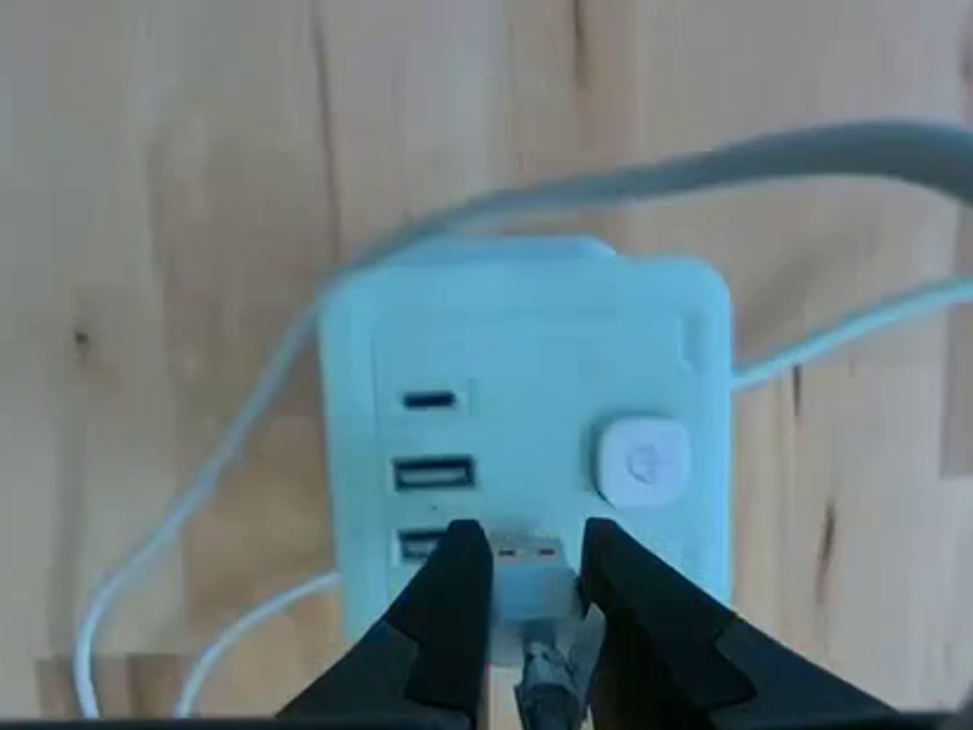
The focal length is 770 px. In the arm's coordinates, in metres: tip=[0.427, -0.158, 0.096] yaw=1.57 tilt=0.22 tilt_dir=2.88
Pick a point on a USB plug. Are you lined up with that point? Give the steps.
USB plug: pixel (532, 561)
Spot straight below the gripper: (539, 557)
Error right in the picture ≈ -0.002 m
Error up in the picture ≈ 0.001 m
Picture right, in the arm's axes = (cos(yaw), sin(yaw)) = (cos(1.57), sin(1.57)) = (0.001, 1.000)
Picture up, in the arm's axes = (-sin(yaw), cos(yaw)) = (-1.000, 0.001)
Move = error right × picture right + error up × picture up = -0.002 × (0.001, 1.000) + 0.001 × (-1.000, 0.001) = (-0.001, -0.002) m
Target = tip + move = (0.427, -0.158) + (-0.001, -0.002) = (0.426, -0.160) m
Distance to move = √((-0.001)² + (-0.002)²) = 0.002 m
Lined up (within 0.02 m)? 0.002 < 0.02, so yes
